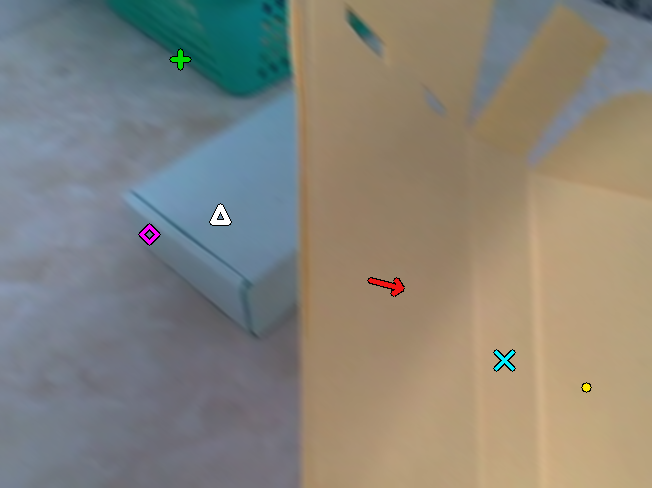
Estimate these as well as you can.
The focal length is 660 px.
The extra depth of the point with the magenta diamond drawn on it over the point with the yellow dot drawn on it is 166 millimeters.
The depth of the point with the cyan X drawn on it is 180 millimeters.
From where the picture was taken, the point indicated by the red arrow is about 143 millimeters away.
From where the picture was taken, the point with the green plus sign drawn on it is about 528 millimeters away.
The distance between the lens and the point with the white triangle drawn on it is 357 millimeters.
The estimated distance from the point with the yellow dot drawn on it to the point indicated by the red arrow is 99 millimeters.
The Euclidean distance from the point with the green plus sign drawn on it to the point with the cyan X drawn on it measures 423 millimeters.
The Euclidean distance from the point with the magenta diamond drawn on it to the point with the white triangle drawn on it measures 47 millimeters.
